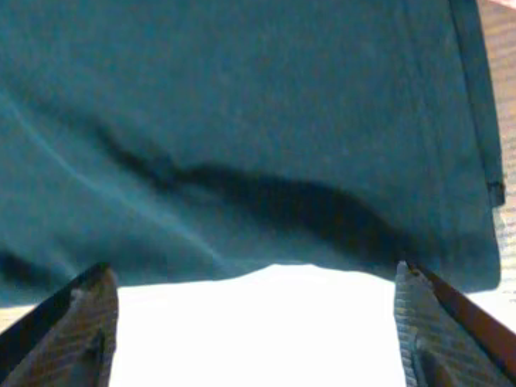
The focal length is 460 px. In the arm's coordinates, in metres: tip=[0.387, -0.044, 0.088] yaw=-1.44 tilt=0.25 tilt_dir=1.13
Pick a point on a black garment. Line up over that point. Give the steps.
Black garment: pixel (146, 75)
Spot straight below the gripper: (306, 147)
Gap right in the picture: about -0.069 m
Gap up in the picture: about 0.026 m
Picture right, in the arm's axes = (cos(yaw), sin(yaw)) = (cos(-1.44), sin(-1.44)) = (0.130, -0.991)
Picture up, in the arm's axes = (-sin(yaw), cos(yaw)) = (0.991, 0.130)
Move = gap right * picture right + gap up * picture up = -0.069 * (0.130, -0.991) + 0.026 * (0.991, 0.130) = (0.017, 0.072) m
Target = tip + move = (0.387, -0.044) + (0.017, 0.072) = (0.404, 0.028) m
Length of the move = sqrt(0.017^2 + 0.072^2) = 0.074 m
Lined up already (within 0.02 m)? 0.074 >= 0.02, so no
